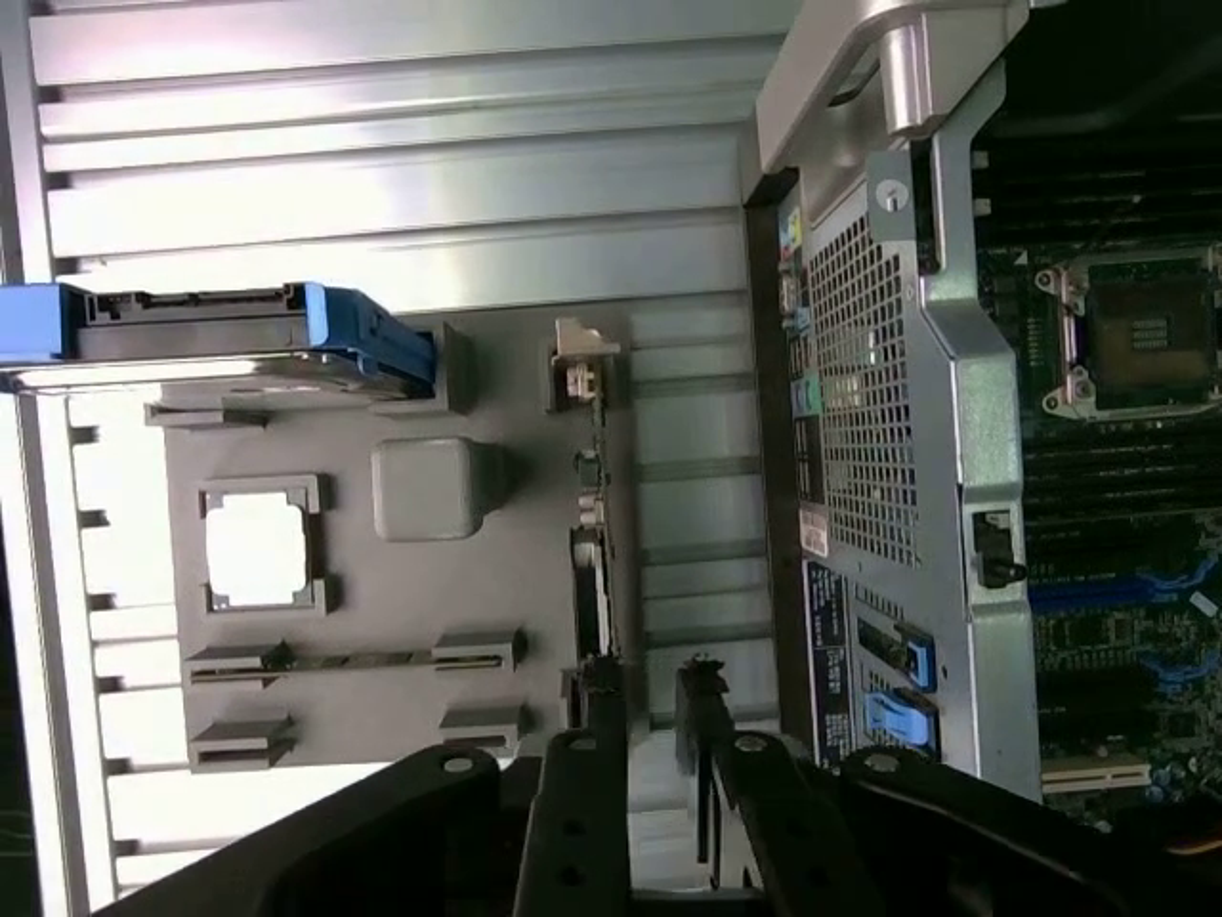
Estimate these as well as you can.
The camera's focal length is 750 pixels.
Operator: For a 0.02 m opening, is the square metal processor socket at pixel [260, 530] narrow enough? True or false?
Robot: false
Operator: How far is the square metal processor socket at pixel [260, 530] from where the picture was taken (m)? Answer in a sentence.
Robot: The distance between the lens and the square metal processor socket at pixel [260, 530] is 0.335 m.
